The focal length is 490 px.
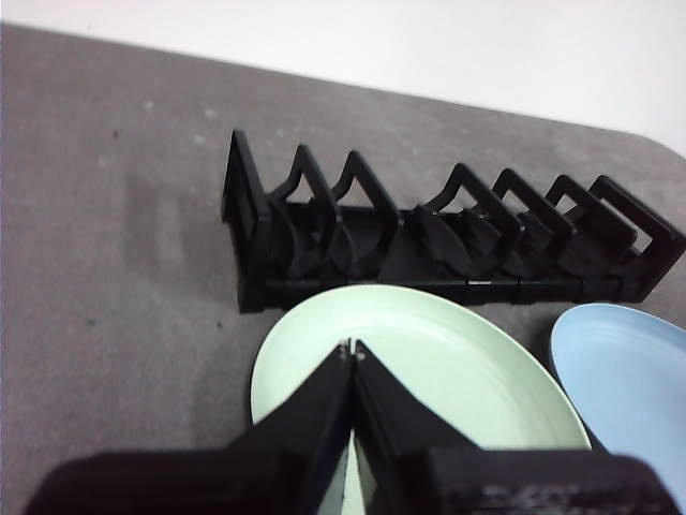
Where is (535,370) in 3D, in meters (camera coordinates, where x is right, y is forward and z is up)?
(0.125, 0.333, -0.077)

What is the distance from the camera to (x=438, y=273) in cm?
41.9

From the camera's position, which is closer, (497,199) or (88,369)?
(88,369)

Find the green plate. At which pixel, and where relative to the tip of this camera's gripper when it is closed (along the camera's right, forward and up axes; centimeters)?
(428, 377), offset (5.3, 20.0, -5.4)

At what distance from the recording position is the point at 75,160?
413 mm

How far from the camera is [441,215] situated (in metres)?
0.47

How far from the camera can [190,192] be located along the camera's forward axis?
1.385ft

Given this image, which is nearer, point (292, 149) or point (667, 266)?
point (667, 266)

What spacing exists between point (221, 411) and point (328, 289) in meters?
0.12

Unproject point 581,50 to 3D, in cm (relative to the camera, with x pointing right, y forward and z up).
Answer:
(42.0, 89.2, 37.8)

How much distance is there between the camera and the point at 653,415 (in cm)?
35.9

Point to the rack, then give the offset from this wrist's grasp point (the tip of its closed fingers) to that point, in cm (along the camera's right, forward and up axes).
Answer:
(450,237), offset (9.0, 30.6, 4.6)

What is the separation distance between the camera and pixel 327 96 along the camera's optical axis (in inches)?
27.74

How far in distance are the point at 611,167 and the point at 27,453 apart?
0.84m

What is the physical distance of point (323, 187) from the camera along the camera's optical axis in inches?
13.45

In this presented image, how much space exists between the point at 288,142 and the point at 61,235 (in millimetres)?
281

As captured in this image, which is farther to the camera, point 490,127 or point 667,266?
point 490,127

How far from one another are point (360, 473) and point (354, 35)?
757 millimetres

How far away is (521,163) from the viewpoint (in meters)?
0.70
